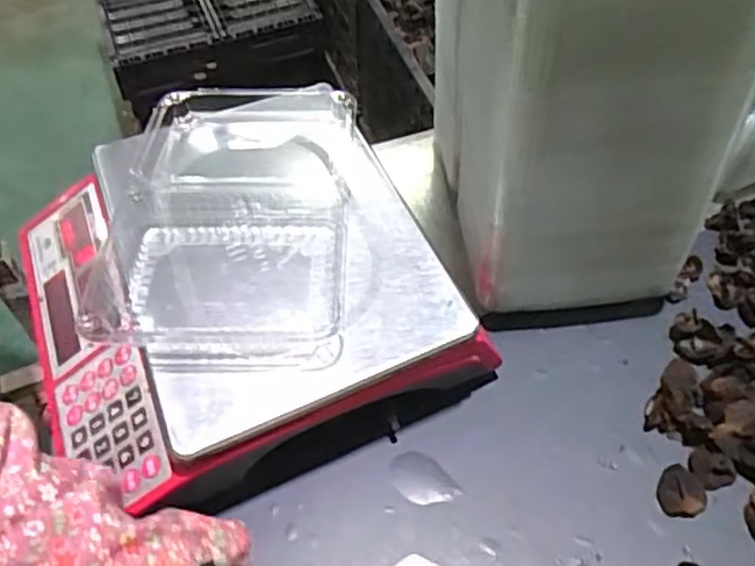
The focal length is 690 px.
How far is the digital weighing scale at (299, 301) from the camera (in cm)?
55.9
